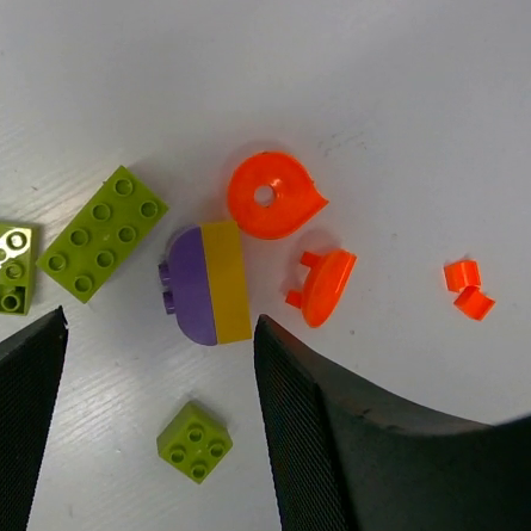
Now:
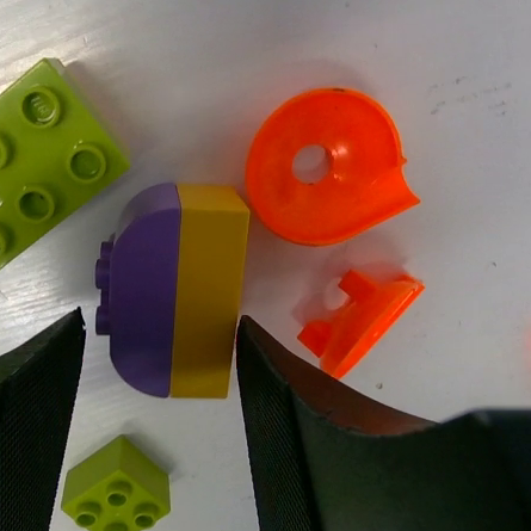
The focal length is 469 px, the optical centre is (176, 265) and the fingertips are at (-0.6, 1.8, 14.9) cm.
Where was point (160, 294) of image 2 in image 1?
[199, 279]
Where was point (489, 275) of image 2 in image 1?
[395, 242]
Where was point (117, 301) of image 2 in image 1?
[176, 287]
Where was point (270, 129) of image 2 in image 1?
[236, 180]
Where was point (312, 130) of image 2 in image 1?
[259, 177]
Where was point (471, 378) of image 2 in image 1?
[412, 314]
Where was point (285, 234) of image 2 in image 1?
[260, 235]
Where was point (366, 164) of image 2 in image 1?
[293, 188]
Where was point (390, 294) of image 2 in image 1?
[334, 261]
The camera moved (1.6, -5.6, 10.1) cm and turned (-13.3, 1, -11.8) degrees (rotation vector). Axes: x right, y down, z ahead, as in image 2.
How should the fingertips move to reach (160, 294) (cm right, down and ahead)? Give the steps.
In image 1: (199, 279)
Lens distortion: small
Corrected for the turn = (199, 279) rotated by (13.3, -1, 11.8) degrees = (199, 173)
Parallax in y = 173 - 294 = -121 px
Pixels from centre = 173 - 265 = -92 px
Depth = (focal length * move down - pixels from centre * move ahead) / parallax = (469 * (-5.6) - (-92) * 10.1) / (-121) = (-2626.4 - (-929.2)) / (-121) = -1697.2 / (-121) = 14.0 cm
Right of the camera = (x - centre x) * depth / focal length = (160 - 176) * 14.0 / 469 = -0.5 cm
Down from the camera = (y - centre y) * depth / focal length = (294 - 265) * 14.0 / 469 = 0.9 cm
Offset = (right, down, depth) - fingertips = (-0.5, 0.9, 14.0) - (-0.6, 1.8, 14.9) = (0.1, -0.9, -0.9) cm
Between the fingers? maybe
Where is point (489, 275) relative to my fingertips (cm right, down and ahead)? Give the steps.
In image 1: (395, 242)
Lens distortion: small
Corrected for the turn = (395, 242) rotated by (13.3, -1, 11.8) degrees = (402, 177)
Parallax in y = 177 - 275 = -98 px
Pixels from centre = 177 - 265 = -88 px
Depth = (focal length * move down - pixels from centre * move ahead) / parallax = (469 * (-5.6) - (-88) * 10.1) / (-98) = (-2626.4 - (-888.8)) / (-98) = -1737.6 / (-98) = 17.7 cm
Right of the camera: about 12.0 cm
Down from the camera: about 0.4 cm
Offset = (right, down, depth) - fingertips = (12.0, 0.4, 17.7) - (-0.6, 1.8, 14.9) = (12.6, -1.4, 2.8) cm
Between the fingers? no
